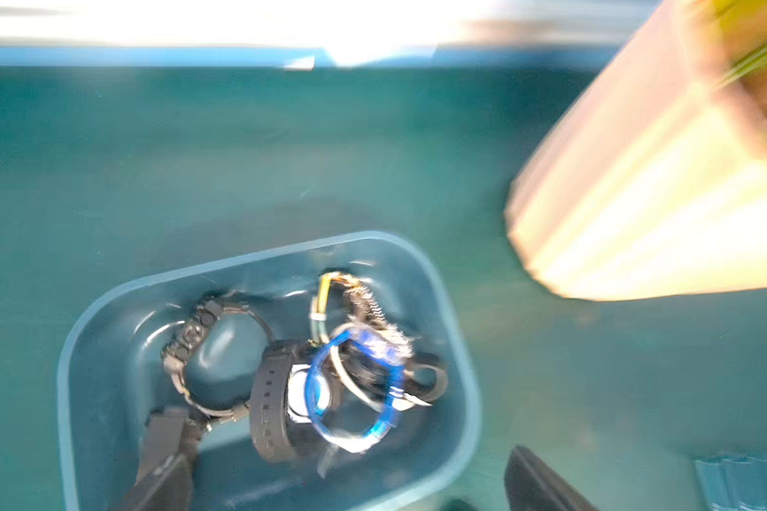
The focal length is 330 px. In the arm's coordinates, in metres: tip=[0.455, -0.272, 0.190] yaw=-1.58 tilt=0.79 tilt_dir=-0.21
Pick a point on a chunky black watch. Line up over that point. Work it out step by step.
Chunky black watch: pixel (274, 407)
Where the gripper would land: (310, 403)
Gap right in the image ≈ -0.024 m
Gap up in the image ≈ -0.001 m
Image right, in the arm's axes = (cos(yaw), sin(yaw)) = (cos(-1.58), sin(-1.58)) = (-0.009, -1.000)
Image up, in the arm's axes = (-sin(yaw), cos(yaw)) = (1.000, -0.009)
Move = gap right × image right + gap up × image up = -0.024 × (-0.009, -1.000) + (-0.001) × (1.000, -0.009) = (-0.001, 0.024) m
New position = tip + move = (0.455, -0.272) + (-0.001, 0.024) = (0.454, -0.248) m
Length of the move = √((-0.001)² + 0.024²) = 0.024 m
Lined up to begin with (within 0.02 m)? 0.024 ≥ 0.02, so no
